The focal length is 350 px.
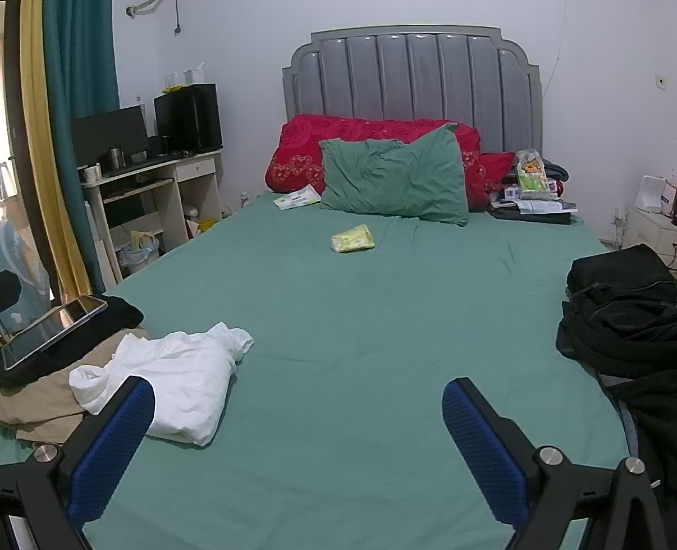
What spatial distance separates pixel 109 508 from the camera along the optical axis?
269 millimetres

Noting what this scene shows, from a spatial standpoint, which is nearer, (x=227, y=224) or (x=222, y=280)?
(x=222, y=280)

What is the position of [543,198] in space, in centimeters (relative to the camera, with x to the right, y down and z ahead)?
(78.4, -28.8, 113.0)

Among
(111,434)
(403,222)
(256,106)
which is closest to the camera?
(111,434)

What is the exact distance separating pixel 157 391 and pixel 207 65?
2095 millimetres

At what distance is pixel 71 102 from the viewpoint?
1.25m

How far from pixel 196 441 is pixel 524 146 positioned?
71.99 inches

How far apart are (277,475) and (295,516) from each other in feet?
0.20

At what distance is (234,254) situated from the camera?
96.2cm

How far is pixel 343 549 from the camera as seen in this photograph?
25.9 cm

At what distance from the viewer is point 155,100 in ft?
5.72

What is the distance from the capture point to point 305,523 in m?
0.29

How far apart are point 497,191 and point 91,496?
1.41 m

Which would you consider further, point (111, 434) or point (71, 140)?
point (71, 140)

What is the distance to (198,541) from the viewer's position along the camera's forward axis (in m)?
0.26

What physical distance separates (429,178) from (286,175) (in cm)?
68.0

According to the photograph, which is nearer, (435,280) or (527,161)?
(435,280)

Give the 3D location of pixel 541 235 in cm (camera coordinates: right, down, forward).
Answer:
(66.8, -13.0, 98.7)

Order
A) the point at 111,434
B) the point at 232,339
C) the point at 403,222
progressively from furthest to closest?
the point at 403,222 → the point at 232,339 → the point at 111,434

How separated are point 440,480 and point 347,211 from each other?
107.3 centimetres

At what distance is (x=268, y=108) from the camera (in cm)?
182.6

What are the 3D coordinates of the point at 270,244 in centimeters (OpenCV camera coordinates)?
(-20.3, -9.0, 102.0)

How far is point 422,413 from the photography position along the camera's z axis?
0.42 meters
